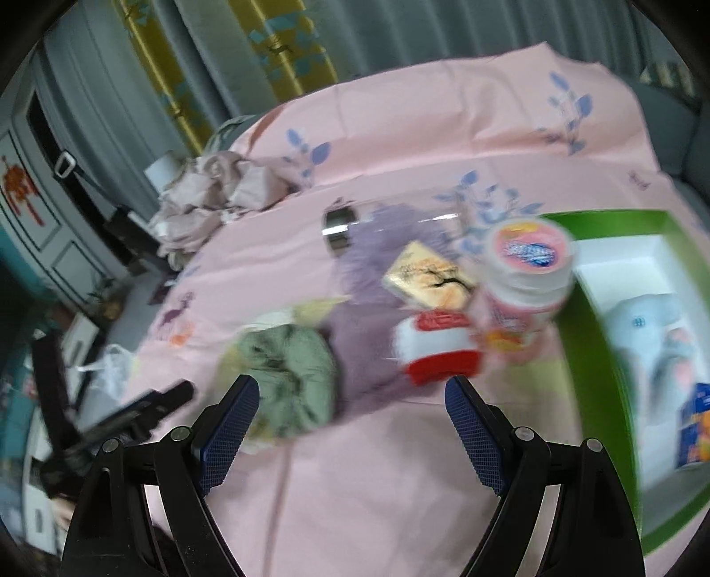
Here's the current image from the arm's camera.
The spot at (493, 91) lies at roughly 358 mm from the camera.
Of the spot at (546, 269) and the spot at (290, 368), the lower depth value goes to the spot at (546, 269).
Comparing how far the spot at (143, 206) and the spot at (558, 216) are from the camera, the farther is the spot at (143, 206).
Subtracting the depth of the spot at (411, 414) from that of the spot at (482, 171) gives 176 mm.
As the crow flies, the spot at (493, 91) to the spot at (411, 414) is 569 mm.
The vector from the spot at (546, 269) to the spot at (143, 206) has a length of 1751 mm.
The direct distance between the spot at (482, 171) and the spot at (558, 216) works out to 241 mm.
